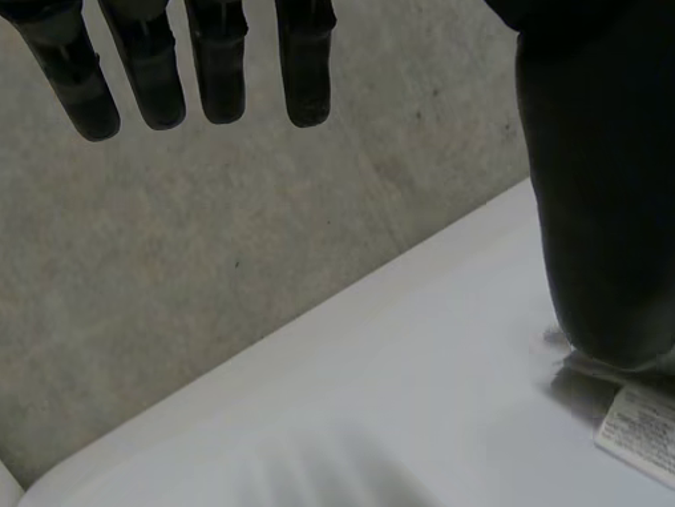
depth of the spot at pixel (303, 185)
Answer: Roughly 67.2cm.
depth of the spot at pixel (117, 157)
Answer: Roughly 60.9cm.
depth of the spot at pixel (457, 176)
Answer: Roughly 73.0cm.
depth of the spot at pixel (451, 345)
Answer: Roughly 39.1cm.
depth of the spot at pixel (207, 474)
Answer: Roughly 39.1cm.
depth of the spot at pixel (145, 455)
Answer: Roughly 49.0cm.
